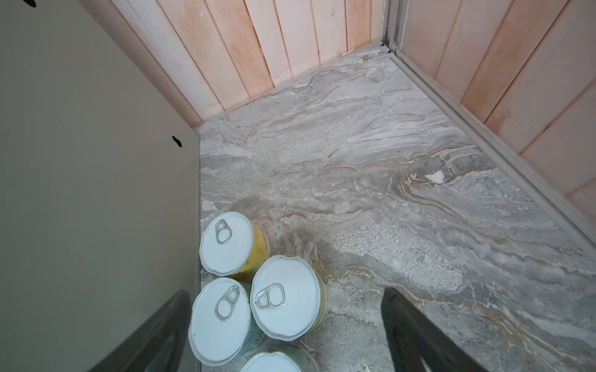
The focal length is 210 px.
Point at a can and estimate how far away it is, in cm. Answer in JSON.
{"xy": [288, 297], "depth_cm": 21.4}
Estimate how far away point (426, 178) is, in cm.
28.7
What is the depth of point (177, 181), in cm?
34.1
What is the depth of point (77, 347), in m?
0.15
